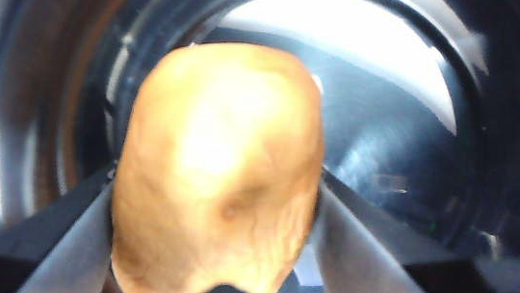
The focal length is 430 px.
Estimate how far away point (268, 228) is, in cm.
10.1
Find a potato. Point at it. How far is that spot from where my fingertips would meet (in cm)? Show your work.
Where the fingertips would meet: at (219, 173), depth ≈ 13.4 cm
Potato: at (219, 168), depth ≈ 9.5 cm
Ahead = object depth − fingertip depth = 9.5 − 13.4 = -3.9 cm
Right of the fingertips ≈ 0.0 cm
Down from the fingertips ≈ -0.9 cm
Distance = √(ahead² + right² + down²) = √((-3.9)² + 0.0² + (-0.9)²) = 4.0 cm
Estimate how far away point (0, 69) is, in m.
0.137
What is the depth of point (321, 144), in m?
0.113
